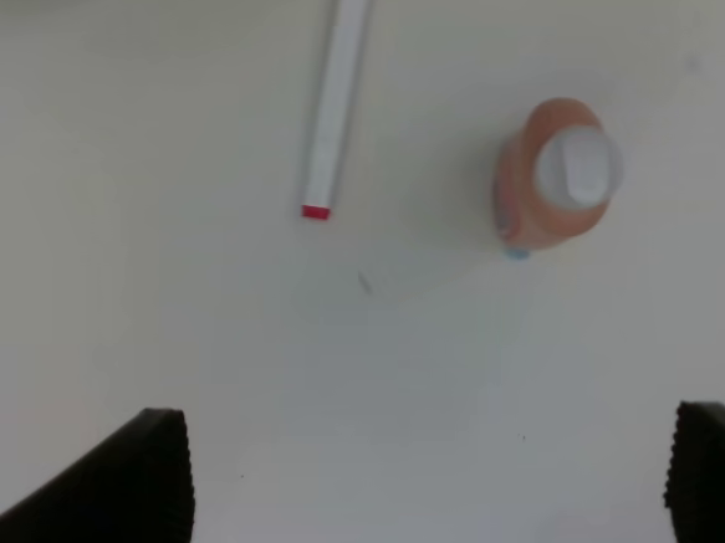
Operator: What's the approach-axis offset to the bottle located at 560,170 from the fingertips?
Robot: roughly 135 millimetres
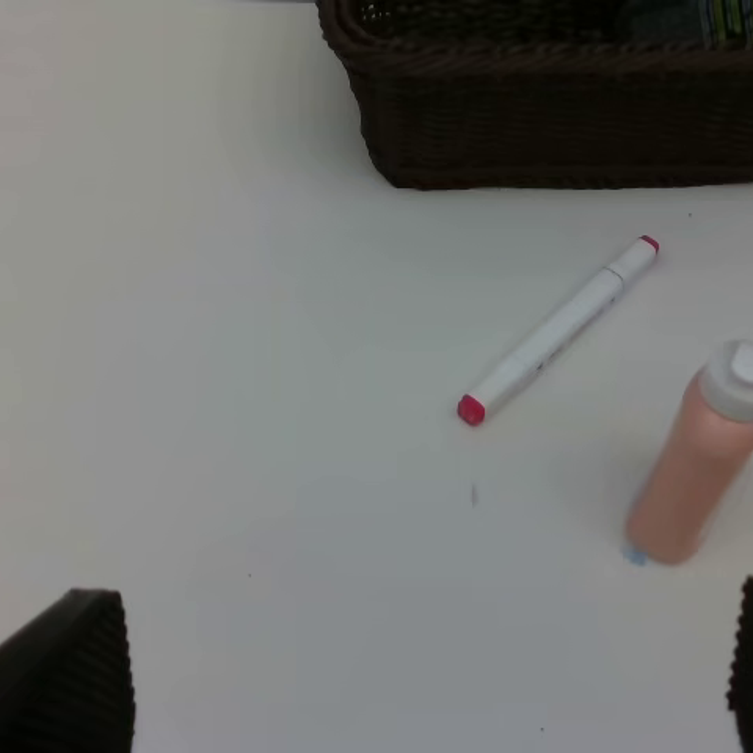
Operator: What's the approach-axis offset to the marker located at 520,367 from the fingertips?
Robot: roughly 333 millimetres
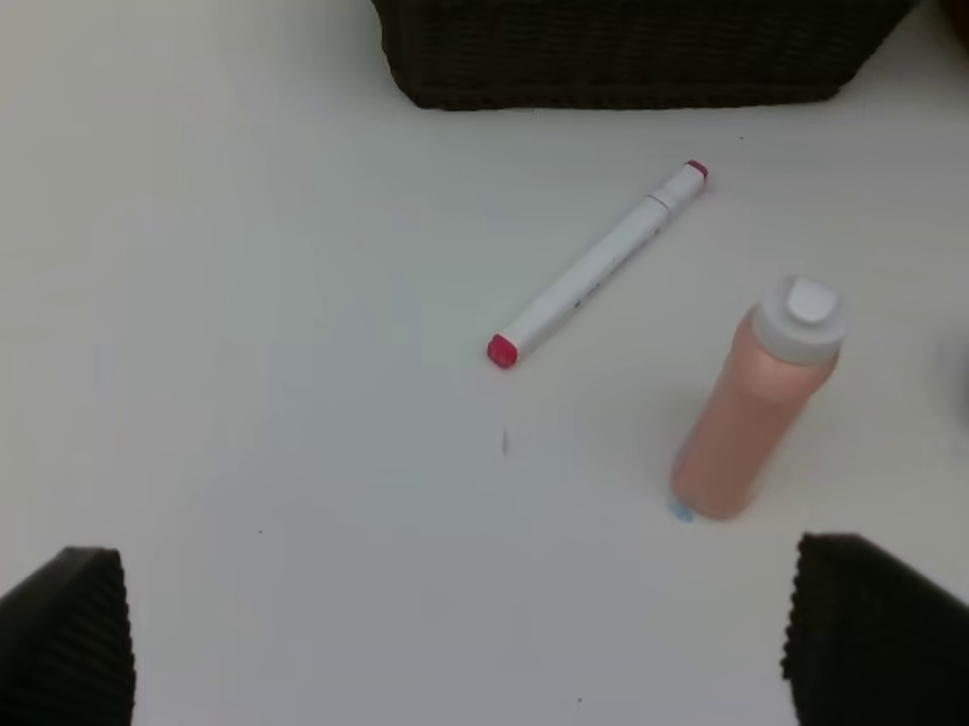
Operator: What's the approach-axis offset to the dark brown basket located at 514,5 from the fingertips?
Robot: roughly 393 millimetres
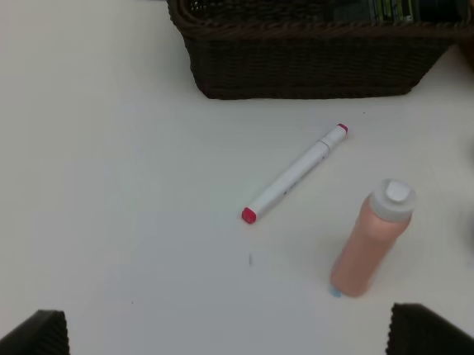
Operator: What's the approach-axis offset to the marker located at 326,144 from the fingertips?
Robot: roughly 360 millimetres
